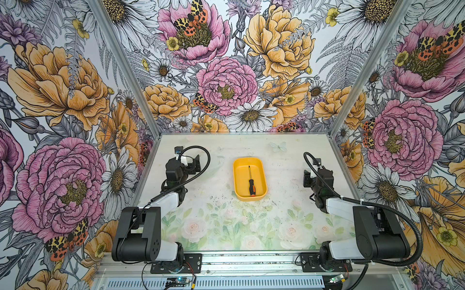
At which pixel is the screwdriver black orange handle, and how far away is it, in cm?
(252, 191), 93.0 cm
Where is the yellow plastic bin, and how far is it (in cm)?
(242, 174), 104.4 cm
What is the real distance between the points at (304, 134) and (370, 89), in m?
0.445
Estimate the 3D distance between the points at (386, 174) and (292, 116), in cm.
57.6
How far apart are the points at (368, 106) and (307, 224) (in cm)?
67.5
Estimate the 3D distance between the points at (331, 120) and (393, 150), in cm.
46.3
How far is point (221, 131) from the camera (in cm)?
127.2
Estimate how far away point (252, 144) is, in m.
1.188
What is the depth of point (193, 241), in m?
0.813
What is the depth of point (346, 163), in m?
1.142
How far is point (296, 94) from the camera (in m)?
1.046
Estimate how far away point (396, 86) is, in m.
0.782
